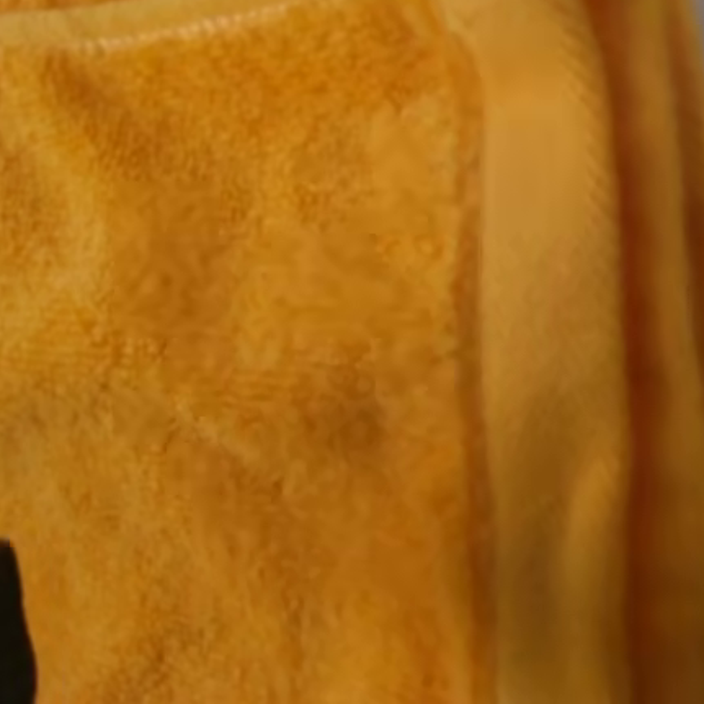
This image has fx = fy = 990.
Question: lateral offset of the towel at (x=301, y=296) from the gripper fingers, in cm? Just the number. Count left as positive.
Answer: 1.3

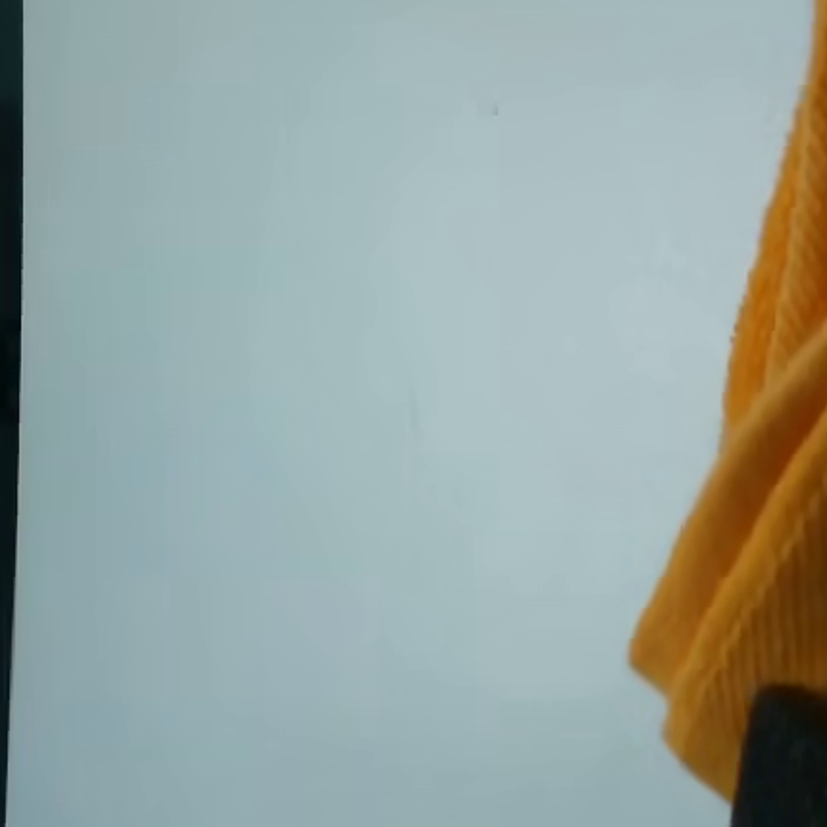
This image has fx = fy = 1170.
Question: lateral offset of the towel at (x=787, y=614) from the gripper fingers, in cm? Just the number. Count left as positive.
Answer: -4.5

